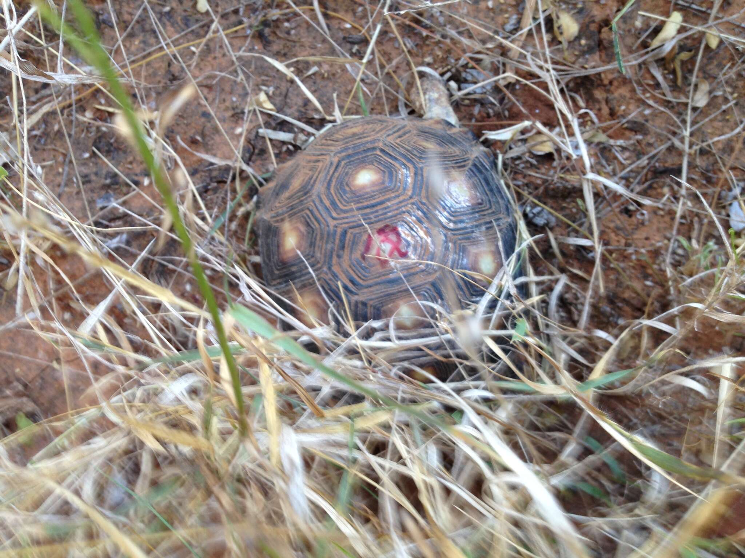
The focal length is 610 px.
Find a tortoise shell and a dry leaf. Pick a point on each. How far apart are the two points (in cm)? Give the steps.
Tortoise shell: pixel (384, 221), depth ≈ 30.6 cm
Dry leaf: pixel (506, 132), depth ≈ 39.4 cm
Offset across the image ≈ 10.4 cm
Depth offset = 39.4 - 30.6 = 8.8 cm
Straight-line distance = sqrt(offset across the image^2 + depth offset^2) = sqrt(10.4^2 + 8.8^2) = 13.6 cm
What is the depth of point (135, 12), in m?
0.417
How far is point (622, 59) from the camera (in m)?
0.389
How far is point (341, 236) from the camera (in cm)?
31.1
